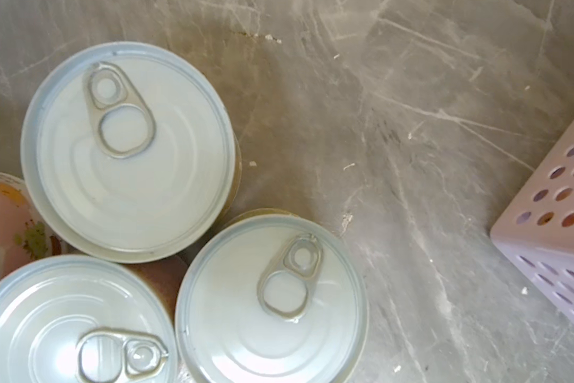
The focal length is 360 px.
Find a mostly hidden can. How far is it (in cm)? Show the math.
Location: (128, 143)
Opposite edges: (28, 184), (228, 119)
Apparent span = sqrt((228 - 28)**2 + (184 - 119)**2) = 210 px
Physical span ~ 7.4 cm
Distance = focal length * physical span / apparent span = 360 * 7.4 / 210 = 12.7 cm
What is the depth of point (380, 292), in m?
0.206
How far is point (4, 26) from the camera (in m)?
0.180
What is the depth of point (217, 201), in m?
0.134
